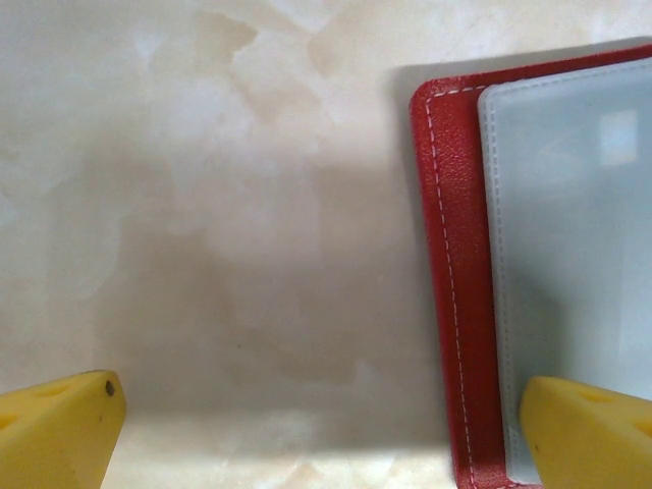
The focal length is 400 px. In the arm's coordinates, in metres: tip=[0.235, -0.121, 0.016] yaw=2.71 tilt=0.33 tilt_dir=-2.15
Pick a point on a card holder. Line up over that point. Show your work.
Card holder: at (454, 255)
Going straight down, the gripper lands at: (321, 381)
Error right in the picture ~ 0.030 m
Error up in the picture ~ 0.033 m
Picture right, in the arm's axes = (cos(yaw), sin(yaw)) = (cos(2.71), sin(2.71)) = (-0.908, 0.418)
Picture up, in the arm's axes = (-sin(yaw), cos(yaw)) = (-0.418, -0.908)
Move = error right * picture right + error up * picture up = 0.030 * (-0.908, 0.418) + 0.033 * (-0.418, -0.908) = (-0.041, -0.017) m
Target = tip + move = (0.235, -0.121) + (-0.041, -0.017) = (0.194, -0.138) m
Distance to move = sqrt((-0.041)**2 + (-0.017)**2) = 0.044 m
Already lined up (within 0.02 m)? 0.044 >= 0.02, so no
